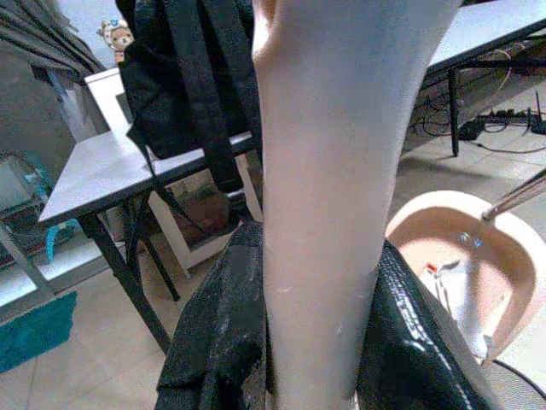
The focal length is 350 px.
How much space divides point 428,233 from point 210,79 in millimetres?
413

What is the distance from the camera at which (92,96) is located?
1.079 metres

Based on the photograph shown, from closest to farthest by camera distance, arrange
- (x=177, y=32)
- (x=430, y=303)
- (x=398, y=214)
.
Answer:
(x=430, y=303)
(x=177, y=32)
(x=398, y=214)

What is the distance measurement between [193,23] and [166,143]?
212 mm

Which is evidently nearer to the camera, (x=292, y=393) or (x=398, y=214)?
(x=292, y=393)

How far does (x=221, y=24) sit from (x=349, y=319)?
1.594 ft

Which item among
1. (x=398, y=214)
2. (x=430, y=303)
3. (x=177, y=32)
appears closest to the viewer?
(x=430, y=303)

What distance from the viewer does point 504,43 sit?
748 mm

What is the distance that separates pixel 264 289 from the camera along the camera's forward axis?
65 mm

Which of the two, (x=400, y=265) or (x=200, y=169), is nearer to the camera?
(x=400, y=265)

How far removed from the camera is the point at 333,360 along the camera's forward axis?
65 millimetres

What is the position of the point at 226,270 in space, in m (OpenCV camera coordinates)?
(-0.009, 0.012, 0.066)

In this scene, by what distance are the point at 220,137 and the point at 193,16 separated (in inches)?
6.45

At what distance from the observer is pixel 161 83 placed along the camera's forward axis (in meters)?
0.544

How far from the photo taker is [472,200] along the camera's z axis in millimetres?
521

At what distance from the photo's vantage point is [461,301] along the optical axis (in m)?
0.537

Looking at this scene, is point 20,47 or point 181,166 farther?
point 20,47

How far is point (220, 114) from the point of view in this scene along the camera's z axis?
502 millimetres

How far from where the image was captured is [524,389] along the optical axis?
1.960 ft

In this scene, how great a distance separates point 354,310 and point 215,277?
0.026 meters

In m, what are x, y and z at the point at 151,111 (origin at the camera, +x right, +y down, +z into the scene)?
(-0.207, -0.154, 0.572)

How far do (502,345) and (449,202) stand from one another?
0.217 meters

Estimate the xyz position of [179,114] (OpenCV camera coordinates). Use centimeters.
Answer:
(-15.9, -14.7, 56.8)
